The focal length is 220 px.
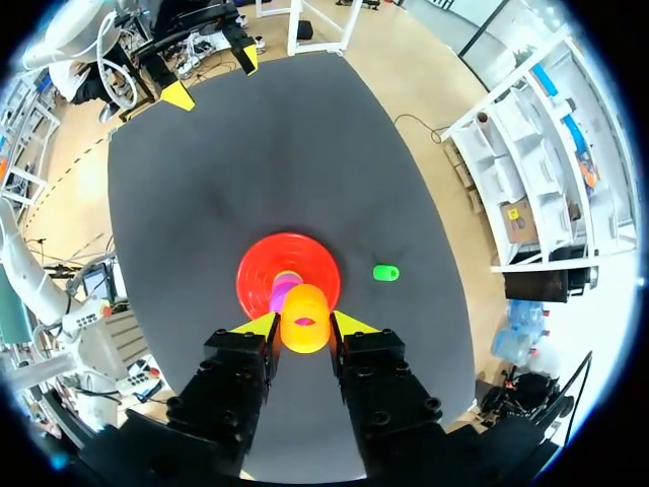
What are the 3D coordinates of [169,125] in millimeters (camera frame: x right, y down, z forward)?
(-320, -251, 354)

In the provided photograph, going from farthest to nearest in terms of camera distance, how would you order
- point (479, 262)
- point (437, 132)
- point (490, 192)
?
point (437, 132) > point (479, 262) > point (490, 192)

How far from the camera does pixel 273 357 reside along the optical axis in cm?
8.6

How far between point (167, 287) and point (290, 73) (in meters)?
0.537

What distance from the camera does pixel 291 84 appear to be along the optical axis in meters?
0.399

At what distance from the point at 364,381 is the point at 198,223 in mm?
367

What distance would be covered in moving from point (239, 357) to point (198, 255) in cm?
31.8

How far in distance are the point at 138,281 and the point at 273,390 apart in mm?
337

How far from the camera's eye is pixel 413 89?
134.2cm

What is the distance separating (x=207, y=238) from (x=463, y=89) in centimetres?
267.7

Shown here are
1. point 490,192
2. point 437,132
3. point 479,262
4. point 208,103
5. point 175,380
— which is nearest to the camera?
point 175,380

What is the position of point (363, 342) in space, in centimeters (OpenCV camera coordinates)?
(2.1, 4.4, 8.0)

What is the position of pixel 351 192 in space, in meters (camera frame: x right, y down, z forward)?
(0.072, -0.083, 0.386)

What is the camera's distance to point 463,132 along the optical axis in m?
1.080

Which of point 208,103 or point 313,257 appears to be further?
point 208,103

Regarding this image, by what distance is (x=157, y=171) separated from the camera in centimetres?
34.2

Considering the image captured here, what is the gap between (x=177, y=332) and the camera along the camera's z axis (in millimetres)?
316

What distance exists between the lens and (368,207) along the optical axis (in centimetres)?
38.7

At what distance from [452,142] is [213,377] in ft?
5.890

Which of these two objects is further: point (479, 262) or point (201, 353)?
point (479, 262)

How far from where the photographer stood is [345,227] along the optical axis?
0.377m

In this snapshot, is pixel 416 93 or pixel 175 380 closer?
pixel 175 380

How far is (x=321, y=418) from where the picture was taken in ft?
1.072
